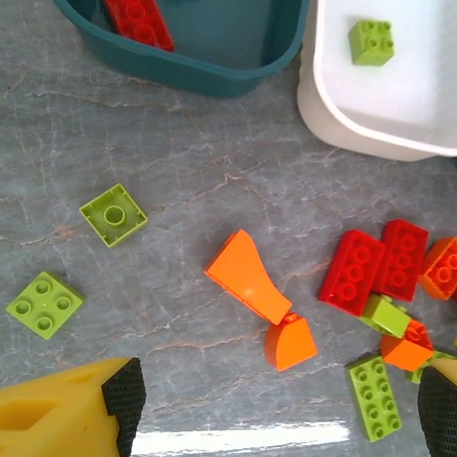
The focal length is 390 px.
If you cropped inward from the left edge of this photo, which would be cut off first, the flatter green square or the longer orange wedge at (248,289)?
the flatter green square
If the long red brick at (138,19) is to end up where the longer orange wedge at (248,289) is now, must it go left or right in the camera view?
right
If a robot used the small orange wedge at (289,341)'s position as its estimate of where the green square brick at (46,303) is, which way would that estimate be off in the image, left or right?
right
Ignoring the half of the frame that the part of the white tub at (400,143) is in, which half remains to look at, left or right?
left
